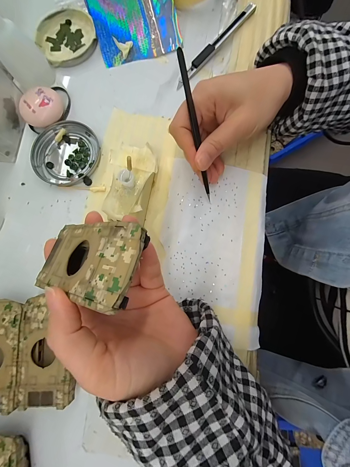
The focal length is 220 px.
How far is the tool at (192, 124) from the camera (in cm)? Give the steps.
Edge pixels: (178, 46), (209, 200)
Physical size across the view ≈ 14.6 cm
Apparent size = √((209 - 178)² + (200 - 46)²) = 157 px
Depth = focal length · physical size / apparent size = 220 · 14.6 / 157 = 20.5 cm
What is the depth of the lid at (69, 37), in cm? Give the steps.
Edge pixels: (34, 39), (96, 39)
Physical size across the view ≈ 8.1 cm
Apparent size = 96 - 34 = 62 px
Depth = focal length · physical size / apparent size = 220 · 8.1 / 62 = 28.7 cm
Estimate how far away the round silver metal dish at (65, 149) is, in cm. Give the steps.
Edge pixels: (30, 153), (100, 153)
Physical size across the view ≈ 8.3 cm
Apparent size = 100 - 30 = 70 px
Depth = focal length · physical size / apparent size = 220 · 8.3 / 70 = 26.1 cm
